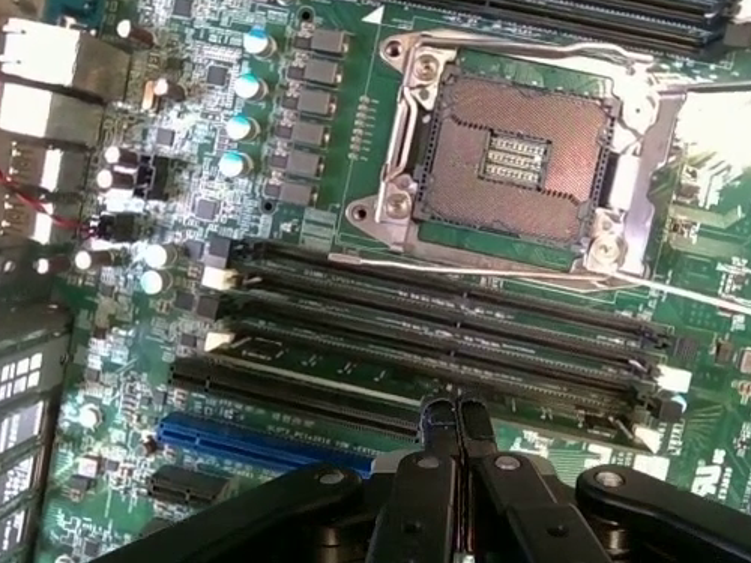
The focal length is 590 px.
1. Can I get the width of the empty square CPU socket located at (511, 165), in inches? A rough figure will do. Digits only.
2
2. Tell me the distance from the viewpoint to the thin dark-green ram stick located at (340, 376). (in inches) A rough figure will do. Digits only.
7
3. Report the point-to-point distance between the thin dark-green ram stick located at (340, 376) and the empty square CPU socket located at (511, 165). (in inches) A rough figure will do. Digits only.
3
